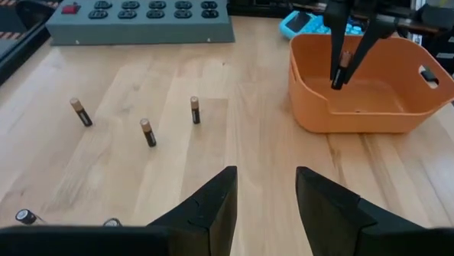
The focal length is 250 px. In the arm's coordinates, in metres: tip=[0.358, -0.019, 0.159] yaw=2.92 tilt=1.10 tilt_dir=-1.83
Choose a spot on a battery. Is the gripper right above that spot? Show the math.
Battery: at (343, 66)
Going straight down, the gripper lands: below the picture
Offset right in the picture ≈ 0.114 m
Offset up in the picture ≈ 0.211 m
Picture right, in the arm's axes = (cos(yaw), sin(yaw)) = (cos(2.92), sin(2.92)) = (-0.976, 0.220)
Picture up, in the arm's axes = (-sin(yaw), cos(yaw)) = (-0.220, -0.976)
Move = offset right × picture right + offset up × picture up = 0.114 × (-0.976, 0.220) + 0.211 × (-0.220, -0.976) = (-0.158, -0.181) m
Goal = tip + move = (0.358, -0.019) + (-0.158, -0.181) = (0.200, -0.200) m
Length of the move = √((-0.158)² + (-0.181)²) = 0.240 m
Lined up (within 0.02 m)? 0.240 ≥ 0.02, so no
